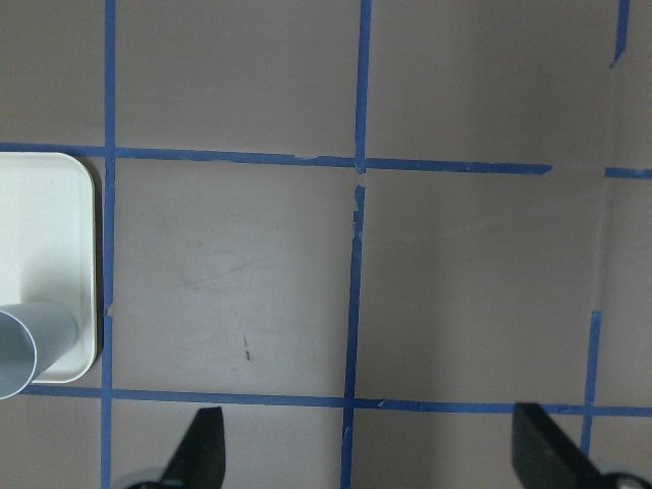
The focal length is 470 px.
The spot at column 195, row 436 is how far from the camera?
127 mm from the camera.

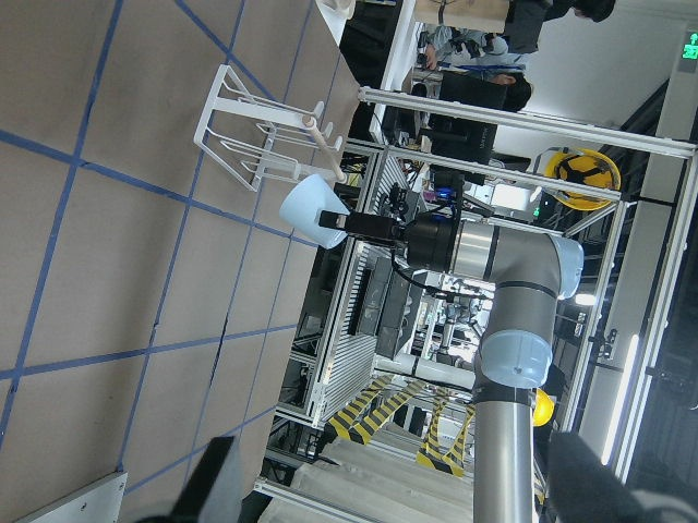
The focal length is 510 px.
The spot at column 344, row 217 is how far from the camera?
596 mm from the camera.

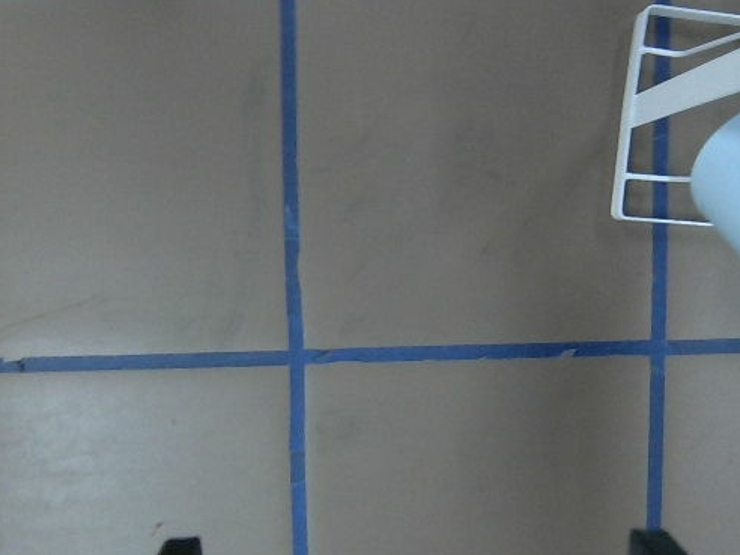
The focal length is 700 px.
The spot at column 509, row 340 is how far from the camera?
460 mm from the camera.

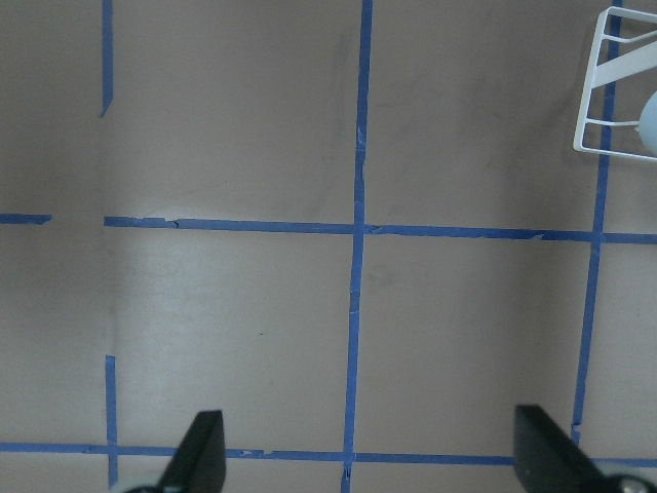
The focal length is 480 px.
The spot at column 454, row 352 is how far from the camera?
489 mm from the camera.

